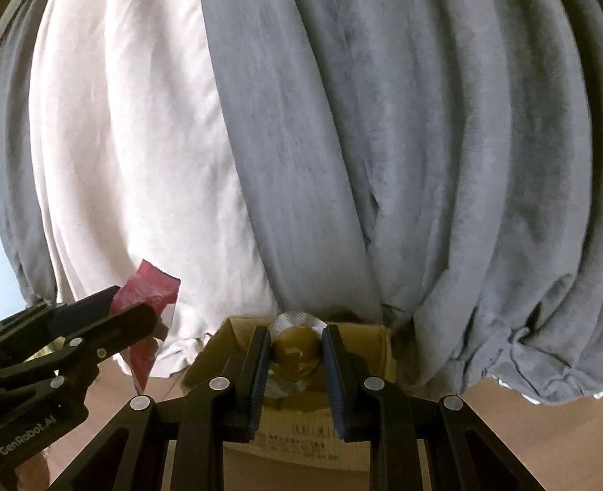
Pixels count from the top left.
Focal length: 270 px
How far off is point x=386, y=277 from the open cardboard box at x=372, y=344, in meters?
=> 0.096 m
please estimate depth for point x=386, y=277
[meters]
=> 0.308 m
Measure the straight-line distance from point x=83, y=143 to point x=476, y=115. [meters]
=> 0.499 m
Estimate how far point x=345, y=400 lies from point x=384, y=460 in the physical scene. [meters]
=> 0.026 m
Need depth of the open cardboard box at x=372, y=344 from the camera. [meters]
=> 0.330 m
